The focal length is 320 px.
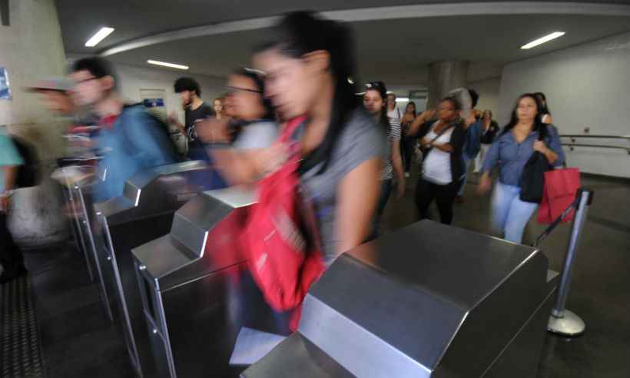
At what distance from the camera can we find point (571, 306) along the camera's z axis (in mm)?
1987

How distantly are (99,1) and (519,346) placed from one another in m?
6.04

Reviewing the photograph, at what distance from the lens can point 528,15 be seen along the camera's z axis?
16.2 ft

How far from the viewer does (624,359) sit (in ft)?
5.15

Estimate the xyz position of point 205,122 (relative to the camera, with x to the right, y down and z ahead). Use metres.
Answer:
(-0.56, -0.34, 1.66)

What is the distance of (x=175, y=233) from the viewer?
3.68ft

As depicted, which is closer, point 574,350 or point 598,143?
point 574,350

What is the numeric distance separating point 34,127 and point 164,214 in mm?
2459

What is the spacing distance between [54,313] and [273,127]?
2.04 meters

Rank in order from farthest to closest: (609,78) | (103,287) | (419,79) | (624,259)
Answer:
1. (419,79)
2. (609,78)
3. (624,259)
4. (103,287)

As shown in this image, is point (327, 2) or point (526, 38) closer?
point (327, 2)

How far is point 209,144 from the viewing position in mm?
1574

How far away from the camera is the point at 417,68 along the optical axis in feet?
31.8

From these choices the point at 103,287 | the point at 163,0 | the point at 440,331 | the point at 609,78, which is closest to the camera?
the point at 440,331

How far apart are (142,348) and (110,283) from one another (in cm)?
53

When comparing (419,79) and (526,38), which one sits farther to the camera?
(419,79)

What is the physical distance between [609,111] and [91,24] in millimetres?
9796

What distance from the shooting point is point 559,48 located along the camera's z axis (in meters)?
7.05

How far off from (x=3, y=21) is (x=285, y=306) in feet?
12.3

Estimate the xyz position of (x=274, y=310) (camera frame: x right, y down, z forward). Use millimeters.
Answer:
(-144, 434, 1152)

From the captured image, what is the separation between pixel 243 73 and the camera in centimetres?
141

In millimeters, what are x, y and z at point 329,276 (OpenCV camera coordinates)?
(26, 149, 554)

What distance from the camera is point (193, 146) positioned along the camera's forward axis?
110 inches
